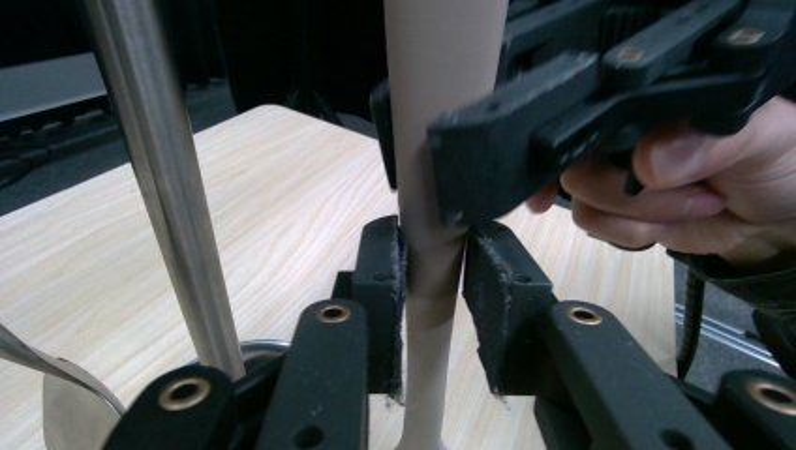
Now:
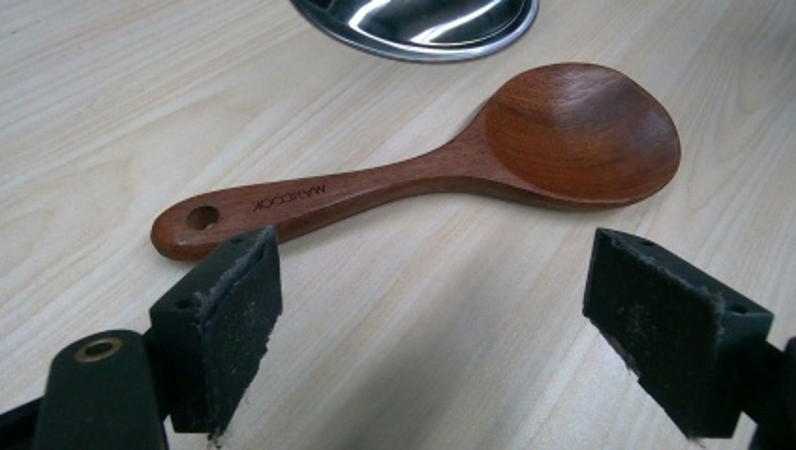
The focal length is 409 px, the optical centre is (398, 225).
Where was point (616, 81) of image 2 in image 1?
out of view
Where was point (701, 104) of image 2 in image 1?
out of view
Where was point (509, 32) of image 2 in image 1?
out of view
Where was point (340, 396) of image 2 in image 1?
out of view
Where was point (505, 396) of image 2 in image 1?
out of view
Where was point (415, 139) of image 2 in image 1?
out of view
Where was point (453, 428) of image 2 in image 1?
out of view
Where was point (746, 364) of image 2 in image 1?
on the gripper
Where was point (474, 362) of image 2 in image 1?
out of view
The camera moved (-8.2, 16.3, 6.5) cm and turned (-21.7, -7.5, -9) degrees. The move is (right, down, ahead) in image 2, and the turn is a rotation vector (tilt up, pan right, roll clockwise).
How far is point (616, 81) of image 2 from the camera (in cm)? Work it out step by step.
Match in image 1: out of view, so can't triangulate
Depth ~ 18.7 cm
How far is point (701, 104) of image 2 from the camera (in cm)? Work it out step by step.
Match in image 1: out of view, so can't triangulate
Depth ~ 21.4 cm
